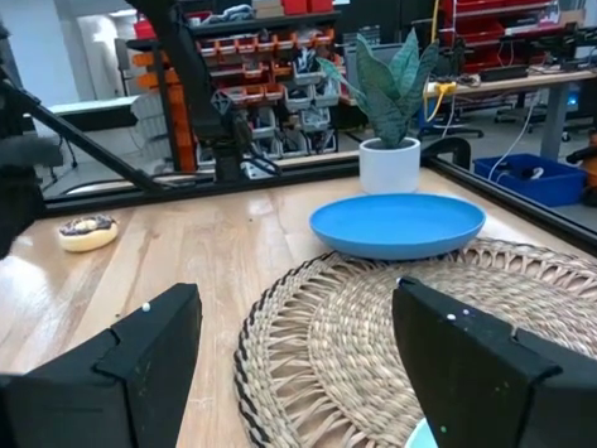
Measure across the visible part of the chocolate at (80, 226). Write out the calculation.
Real size ≈ 7.5 cm
Edges: (59, 231), (112, 219)
Size in the image = √((112 - 59)² + (231 - 219)²) = 54 px
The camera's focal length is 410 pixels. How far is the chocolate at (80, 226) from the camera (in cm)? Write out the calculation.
Distance = focal length × real size / size in the image = 410 × 7.5 / 54 = 56.9 cm
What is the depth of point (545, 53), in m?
3.061
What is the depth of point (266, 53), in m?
2.181
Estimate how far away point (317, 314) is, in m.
0.374
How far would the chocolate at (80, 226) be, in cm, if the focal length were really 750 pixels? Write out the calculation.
Distance = focal length × real size / size in the image = 750 × 7.5 / 54 = 104.2 cm
